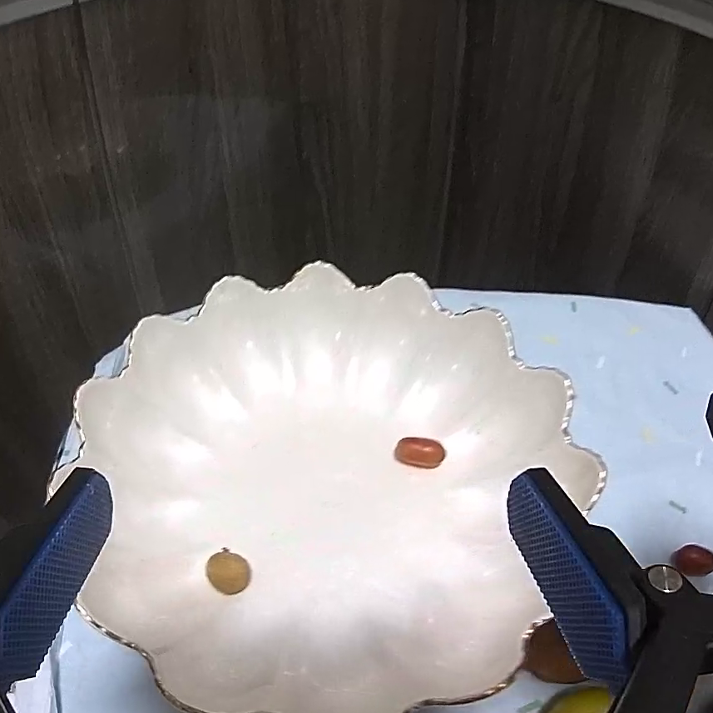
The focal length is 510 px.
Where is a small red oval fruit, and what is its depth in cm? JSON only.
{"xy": [418, 452], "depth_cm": 30.7}
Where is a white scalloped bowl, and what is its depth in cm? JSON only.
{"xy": [316, 364], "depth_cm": 35.2}
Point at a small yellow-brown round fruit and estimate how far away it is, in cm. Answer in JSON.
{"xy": [226, 572], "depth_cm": 24.1}
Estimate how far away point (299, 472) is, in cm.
31.0
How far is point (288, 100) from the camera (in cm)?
46.0
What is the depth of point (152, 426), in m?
0.299
